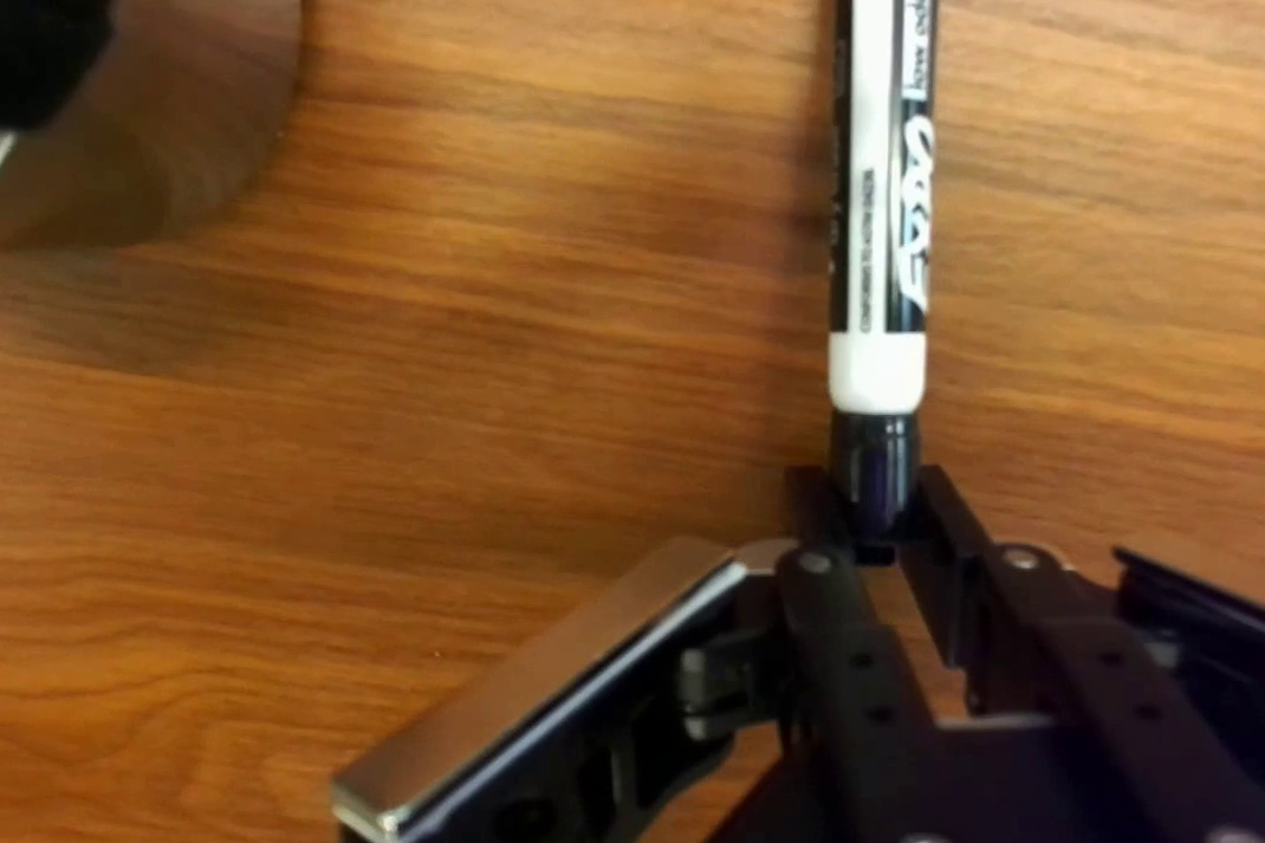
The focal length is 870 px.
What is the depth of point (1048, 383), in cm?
18.1
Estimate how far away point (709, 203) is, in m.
0.174
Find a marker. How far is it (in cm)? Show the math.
Position in the image: (887, 315)
Endpoints: (832, 266), (927, 268)
Apparent span = sqrt((927 - 832)^2 + (268 - 266)^2) = 95 px
Physical span: about 1.6 cm
Depth = focal length * physical span / apparent span = 870 * 1.6 / 95 = 14.7 cm
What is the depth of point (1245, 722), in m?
0.110
